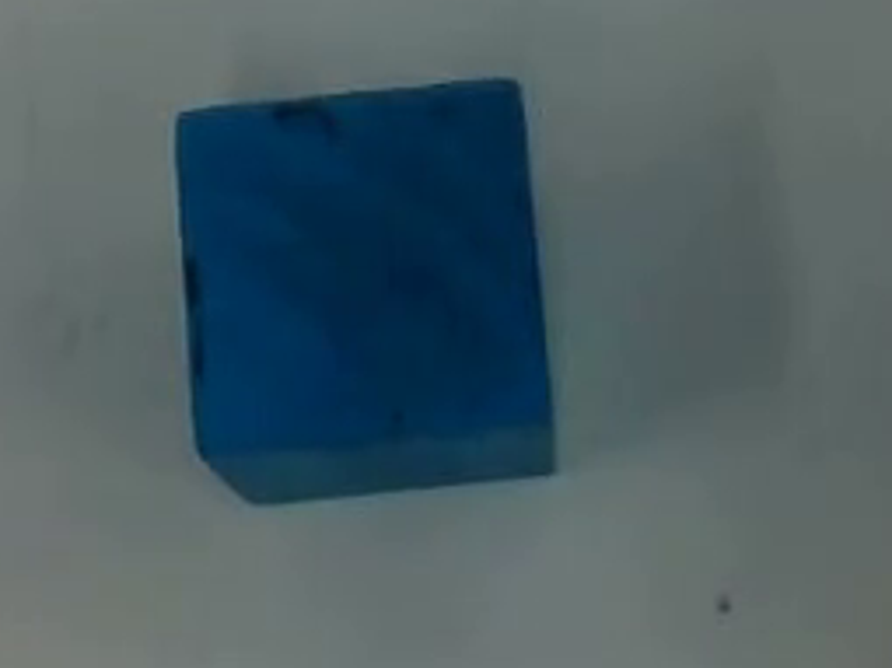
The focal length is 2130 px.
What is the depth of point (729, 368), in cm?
34.2
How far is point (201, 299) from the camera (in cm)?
29.8
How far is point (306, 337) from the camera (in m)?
0.296
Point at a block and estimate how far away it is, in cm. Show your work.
Pixel: (355, 229)
Endpoints: (186, 310), (538, 277)
Apparent size = sqrt((538 - 186)**2 + (310 - 277)**2) = 354 px
Real size ~ 4.9 cm
Distance = focal length * real size / apparent size = 2130 * 4.9 / 354 = 29.5 cm
